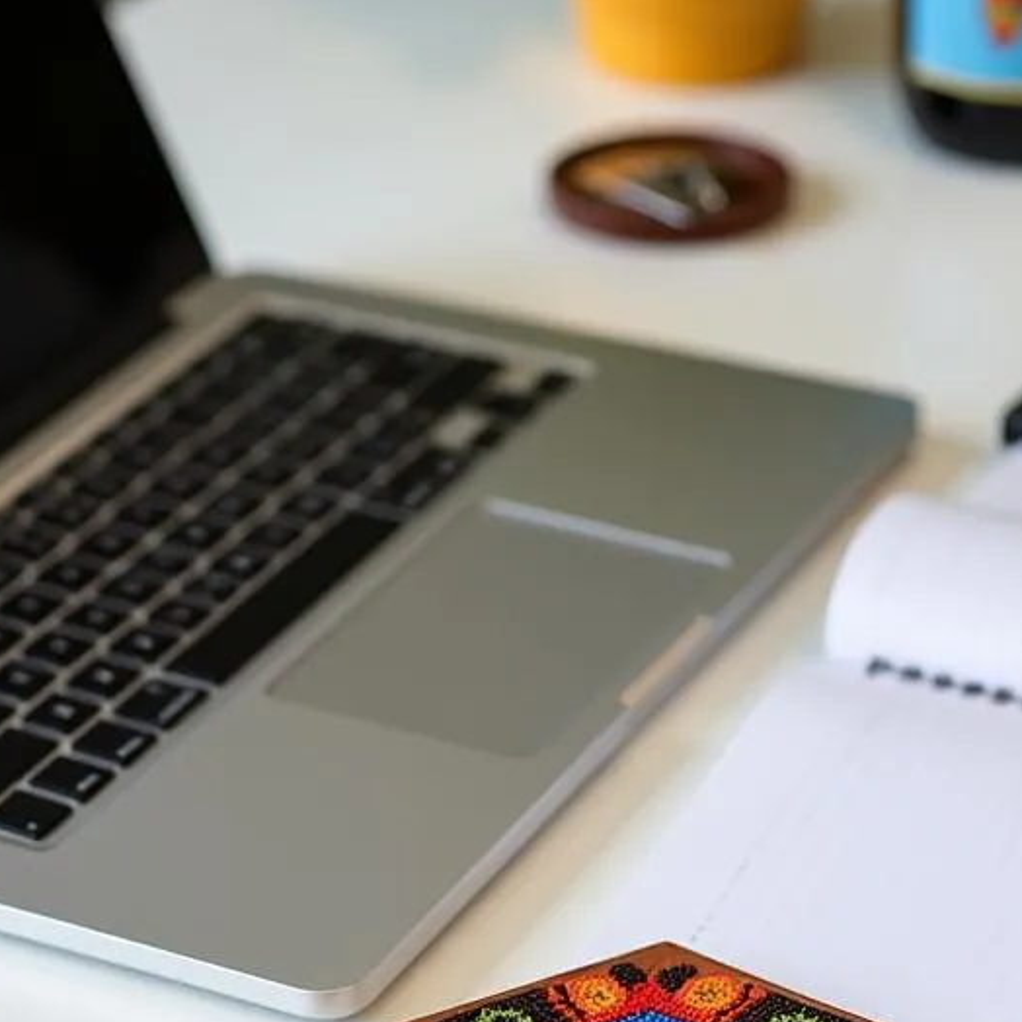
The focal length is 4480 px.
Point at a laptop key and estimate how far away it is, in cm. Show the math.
Pixel: (281, 599)
Edges: (178, 675), (381, 517)
Apparent size = √((381 − 178)² + (675 − 517)²) = 257 px
Physical size ≈ 5.6 cm
Distance = focal length × physical size / apparent size = 4480 × 5.6 / 257 = 97.6 cm
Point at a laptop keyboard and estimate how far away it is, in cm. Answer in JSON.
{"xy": [135, 578], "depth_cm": 98.3}
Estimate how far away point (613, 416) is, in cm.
105.0
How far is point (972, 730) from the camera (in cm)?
92.3
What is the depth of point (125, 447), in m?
1.036
